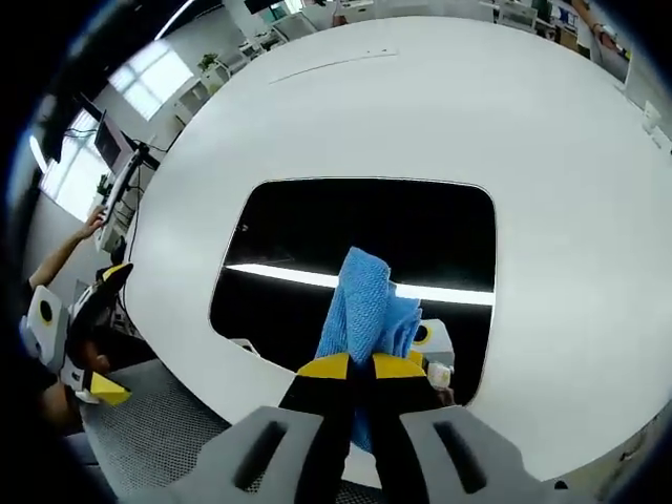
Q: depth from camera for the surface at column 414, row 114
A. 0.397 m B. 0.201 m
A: B. 0.201 m
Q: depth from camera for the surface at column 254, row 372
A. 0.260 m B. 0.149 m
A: B. 0.149 m
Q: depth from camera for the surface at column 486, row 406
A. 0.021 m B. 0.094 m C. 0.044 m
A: B. 0.094 m
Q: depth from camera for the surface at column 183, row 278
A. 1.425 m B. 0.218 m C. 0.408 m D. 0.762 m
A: B. 0.218 m
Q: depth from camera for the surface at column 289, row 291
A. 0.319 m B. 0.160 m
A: B. 0.160 m
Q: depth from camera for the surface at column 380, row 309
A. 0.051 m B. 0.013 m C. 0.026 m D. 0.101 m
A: D. 0.101 m
